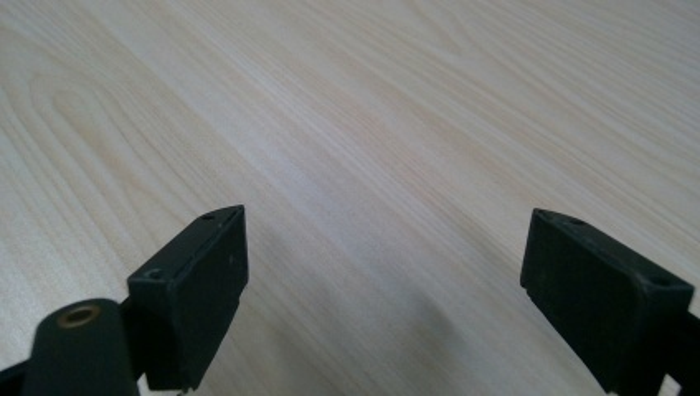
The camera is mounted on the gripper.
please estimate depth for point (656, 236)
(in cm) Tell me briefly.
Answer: 15.3 cm, roughly.
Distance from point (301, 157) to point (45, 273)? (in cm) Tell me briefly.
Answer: Approximately 9.3 cm.
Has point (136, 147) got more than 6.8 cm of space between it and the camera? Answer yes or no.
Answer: yes
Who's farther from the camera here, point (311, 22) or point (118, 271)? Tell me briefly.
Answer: Looks like point (311, 22).
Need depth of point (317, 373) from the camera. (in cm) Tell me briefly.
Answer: Depth: 11.0 cm.
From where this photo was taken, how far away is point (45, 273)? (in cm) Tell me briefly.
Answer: Maybe 11.3 cm.
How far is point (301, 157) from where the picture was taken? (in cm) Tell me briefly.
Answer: Depth: 14.8 cm.
